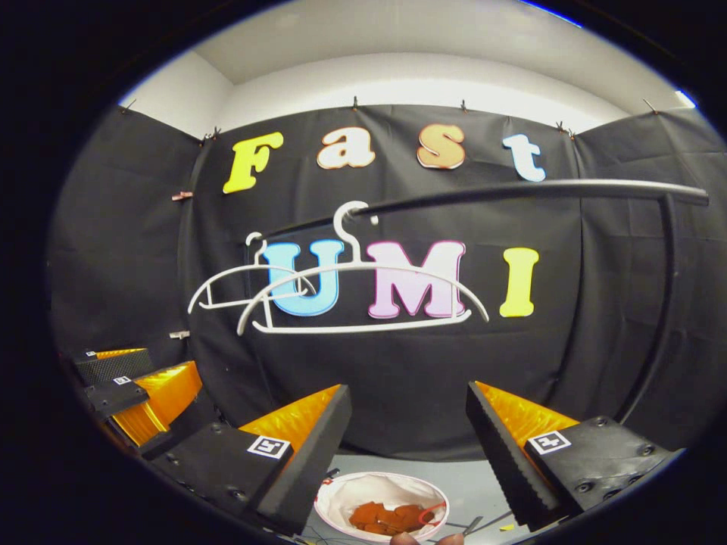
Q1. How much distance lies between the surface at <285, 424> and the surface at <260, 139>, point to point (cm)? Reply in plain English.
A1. It's about 119.6 centimeters.

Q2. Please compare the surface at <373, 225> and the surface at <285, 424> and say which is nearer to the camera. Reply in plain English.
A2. It looks like the surface at <285, 424> is nearer.

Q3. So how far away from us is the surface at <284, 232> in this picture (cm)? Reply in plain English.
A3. Roughly 46.1 centimeters from the viewpoint.

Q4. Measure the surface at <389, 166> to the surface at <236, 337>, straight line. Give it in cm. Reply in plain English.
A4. About 99.3 centimeters apart.

